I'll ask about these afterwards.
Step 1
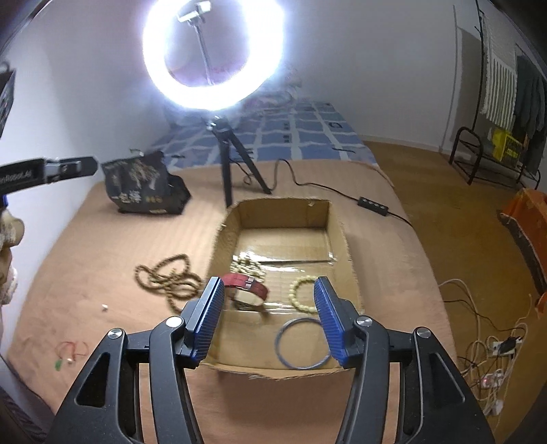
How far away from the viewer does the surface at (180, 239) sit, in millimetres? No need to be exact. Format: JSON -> {"value_mm": 388}
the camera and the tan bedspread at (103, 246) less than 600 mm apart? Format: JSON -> {"value": true}
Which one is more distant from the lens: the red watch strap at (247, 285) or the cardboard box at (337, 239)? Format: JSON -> {"value": "cardboard box"}
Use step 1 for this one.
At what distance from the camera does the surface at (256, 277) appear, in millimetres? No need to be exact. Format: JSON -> {"value_mm": 306}
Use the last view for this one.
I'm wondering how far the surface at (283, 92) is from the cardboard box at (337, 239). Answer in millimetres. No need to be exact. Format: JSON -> {"value_mm": 949}
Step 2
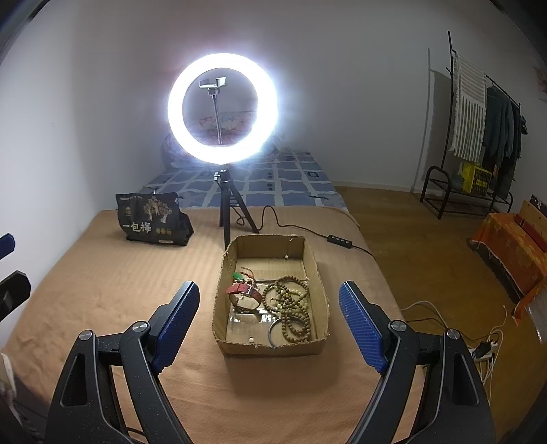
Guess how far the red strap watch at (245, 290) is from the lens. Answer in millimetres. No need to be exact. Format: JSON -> {"value_mm": 341}
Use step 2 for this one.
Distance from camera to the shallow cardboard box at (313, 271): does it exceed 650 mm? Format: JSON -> {"value": false}
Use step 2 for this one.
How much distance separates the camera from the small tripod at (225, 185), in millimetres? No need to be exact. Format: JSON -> {"value_mm": 502}
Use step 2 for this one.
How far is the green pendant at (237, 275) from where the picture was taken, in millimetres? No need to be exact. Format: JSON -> {"value_mm": 431}
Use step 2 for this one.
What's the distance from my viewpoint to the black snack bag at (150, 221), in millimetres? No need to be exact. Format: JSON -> {"value_mm": 523}
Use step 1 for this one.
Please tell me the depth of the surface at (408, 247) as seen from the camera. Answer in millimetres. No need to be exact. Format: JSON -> {"value_mm": 330}
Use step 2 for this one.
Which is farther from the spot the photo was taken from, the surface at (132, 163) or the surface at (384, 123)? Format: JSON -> {"value": "surface at (384, 123)"}
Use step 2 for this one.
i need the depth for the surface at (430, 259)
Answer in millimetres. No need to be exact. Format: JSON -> {"value_mm": 954}
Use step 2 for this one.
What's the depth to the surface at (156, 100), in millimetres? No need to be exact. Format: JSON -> {"value_mm": 992}
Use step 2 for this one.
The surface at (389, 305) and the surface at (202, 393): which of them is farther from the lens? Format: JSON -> {"value": "surface at (389, 305)"}
